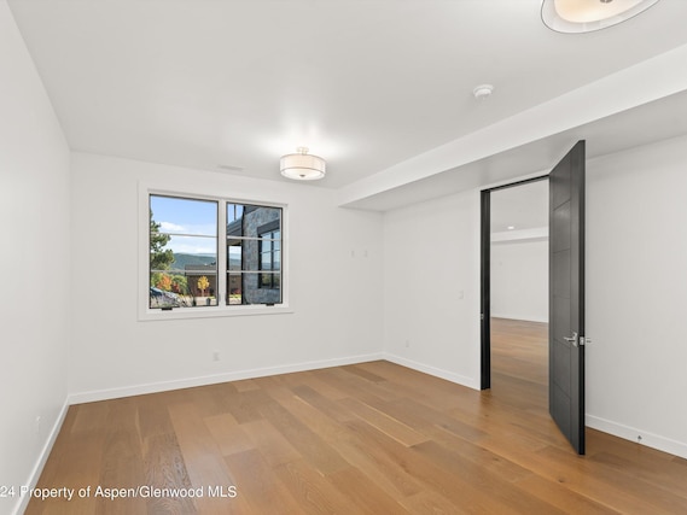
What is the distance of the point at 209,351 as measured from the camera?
15.8 feet

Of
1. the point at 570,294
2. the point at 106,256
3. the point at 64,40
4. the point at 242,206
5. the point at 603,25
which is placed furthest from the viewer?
the point at 242,206

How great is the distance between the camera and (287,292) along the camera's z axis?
211 inches

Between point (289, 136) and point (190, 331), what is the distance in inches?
106

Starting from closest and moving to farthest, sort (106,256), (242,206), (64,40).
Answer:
(64,40)
(106,256)
(242,206)

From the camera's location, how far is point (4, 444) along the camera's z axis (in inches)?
75.5

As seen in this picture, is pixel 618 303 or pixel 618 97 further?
pixel 618 303

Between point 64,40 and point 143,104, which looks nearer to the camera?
point 64,40

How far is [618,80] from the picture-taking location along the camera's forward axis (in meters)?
2.37

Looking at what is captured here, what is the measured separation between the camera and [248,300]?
5.28m

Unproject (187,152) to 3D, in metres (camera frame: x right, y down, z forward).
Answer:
(-1.68, -1.14, 4.15)

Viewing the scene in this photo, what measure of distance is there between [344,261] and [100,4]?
4331mm

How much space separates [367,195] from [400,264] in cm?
136

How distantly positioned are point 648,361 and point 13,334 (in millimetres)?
4335

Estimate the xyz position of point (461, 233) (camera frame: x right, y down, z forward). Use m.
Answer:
(1.53, -0.31, 4.79)

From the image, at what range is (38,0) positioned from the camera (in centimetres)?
188

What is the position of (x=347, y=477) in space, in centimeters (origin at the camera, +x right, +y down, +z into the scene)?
(3, 151, 258)

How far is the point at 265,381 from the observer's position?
4.87 m

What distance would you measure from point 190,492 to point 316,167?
115 inches

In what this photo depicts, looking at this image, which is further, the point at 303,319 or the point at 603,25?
the point at 303,319

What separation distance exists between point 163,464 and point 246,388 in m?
1.78

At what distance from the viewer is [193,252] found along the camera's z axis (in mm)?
4944

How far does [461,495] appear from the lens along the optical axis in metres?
2.33
